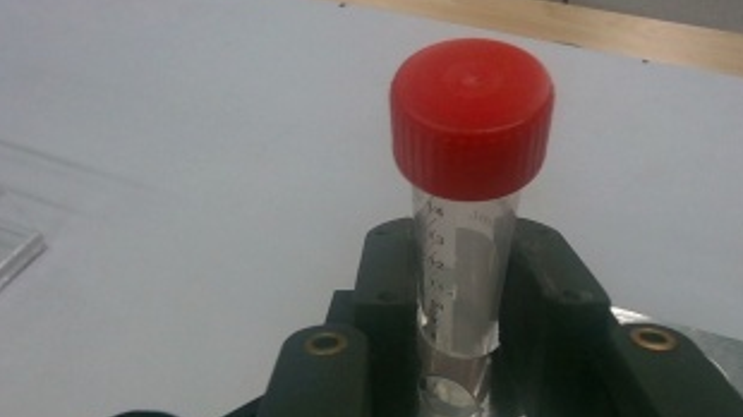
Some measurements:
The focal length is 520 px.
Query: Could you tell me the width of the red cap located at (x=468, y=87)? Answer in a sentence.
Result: The breadth of the red cap located at (x=468, y=87) is about 18mm.
